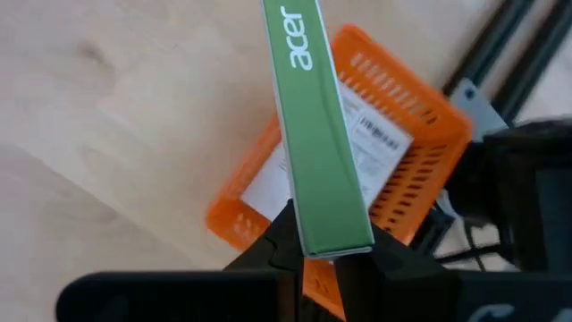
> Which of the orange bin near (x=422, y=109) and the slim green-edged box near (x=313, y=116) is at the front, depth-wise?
The slim green-edged box
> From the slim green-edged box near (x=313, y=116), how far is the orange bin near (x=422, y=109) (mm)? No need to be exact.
About 171 mm
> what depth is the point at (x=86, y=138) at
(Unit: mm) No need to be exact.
About 191 mm
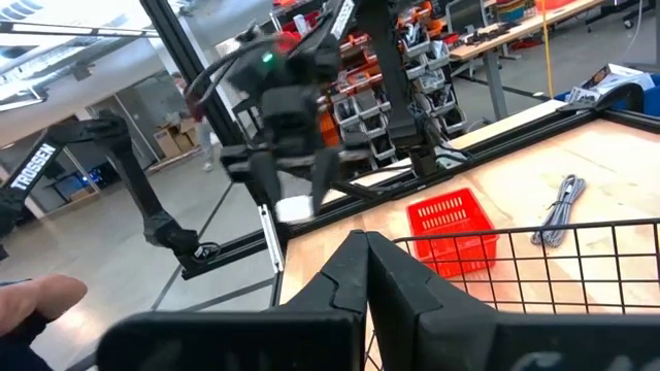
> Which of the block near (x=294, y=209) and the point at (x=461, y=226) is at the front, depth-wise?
The block near (x=294, y=209)
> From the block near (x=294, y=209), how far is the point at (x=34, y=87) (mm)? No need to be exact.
About 6070 mm
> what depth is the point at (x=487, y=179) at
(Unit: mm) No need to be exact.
About 671 mm
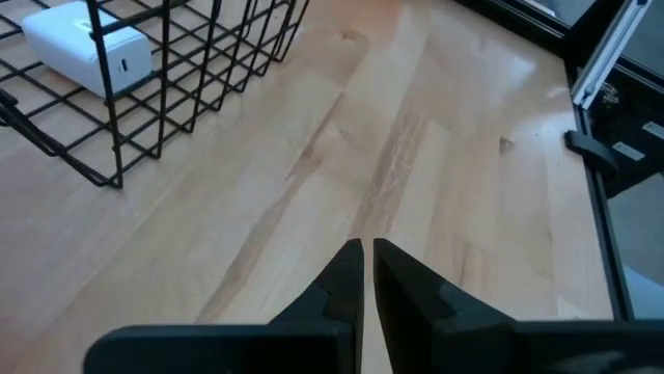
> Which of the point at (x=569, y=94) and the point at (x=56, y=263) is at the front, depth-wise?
The point at (x=56, y=263)
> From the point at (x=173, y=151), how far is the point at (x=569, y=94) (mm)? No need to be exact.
About 442 mm
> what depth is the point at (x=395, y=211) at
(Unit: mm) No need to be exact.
About 211 mm
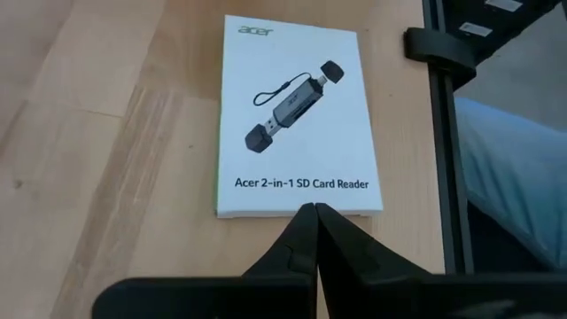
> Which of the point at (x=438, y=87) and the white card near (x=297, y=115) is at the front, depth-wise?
The white card near (x=297, y=115)
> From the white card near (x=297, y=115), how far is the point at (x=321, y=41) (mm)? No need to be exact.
About 55 mm
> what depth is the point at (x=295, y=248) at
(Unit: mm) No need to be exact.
About 70 mm
